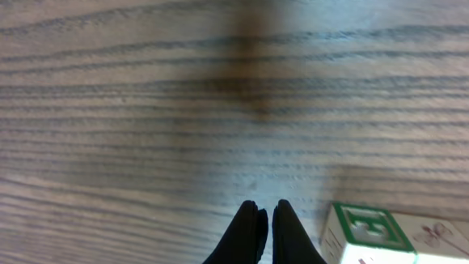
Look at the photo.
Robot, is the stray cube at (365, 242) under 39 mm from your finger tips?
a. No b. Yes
a
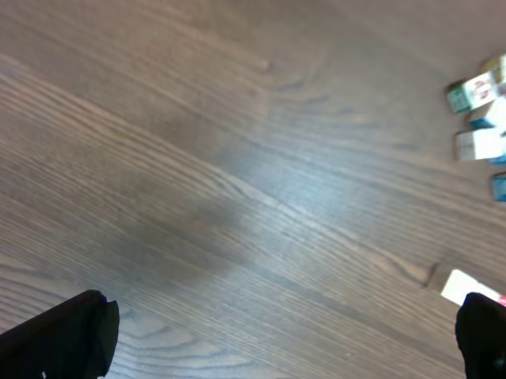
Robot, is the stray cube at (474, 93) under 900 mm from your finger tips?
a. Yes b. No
a
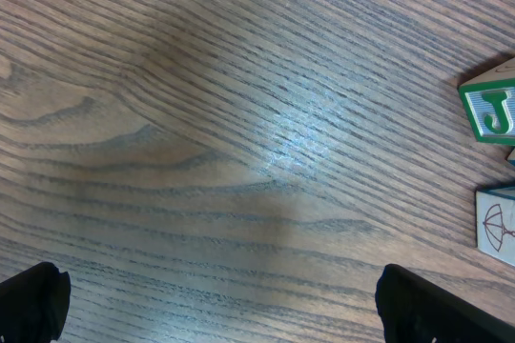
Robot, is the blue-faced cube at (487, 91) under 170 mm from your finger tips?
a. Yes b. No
a
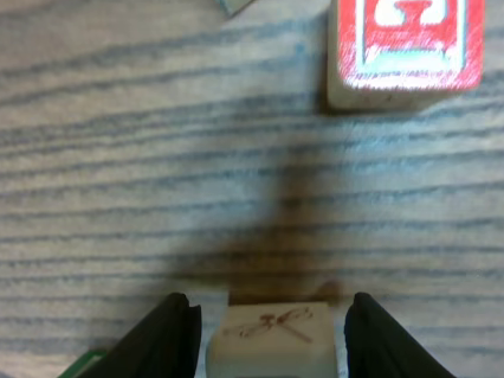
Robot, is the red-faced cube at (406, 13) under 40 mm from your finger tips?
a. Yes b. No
b
